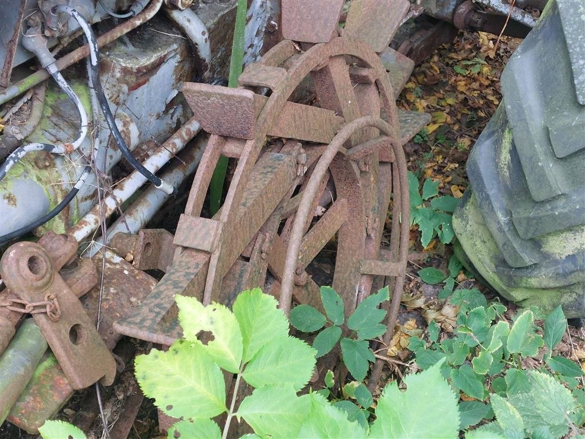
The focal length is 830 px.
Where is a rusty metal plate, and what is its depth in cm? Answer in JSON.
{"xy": [223, 108], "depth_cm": 168.3}
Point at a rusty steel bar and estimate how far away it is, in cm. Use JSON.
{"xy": [311, 196], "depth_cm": 179.9}
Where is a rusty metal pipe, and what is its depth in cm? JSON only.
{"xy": [135, 180], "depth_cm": 193.4}
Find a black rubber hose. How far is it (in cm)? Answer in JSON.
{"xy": [104, 101], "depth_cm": 181.3}
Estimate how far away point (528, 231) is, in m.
2.035
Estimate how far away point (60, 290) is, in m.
1.668
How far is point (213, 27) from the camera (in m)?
2.064
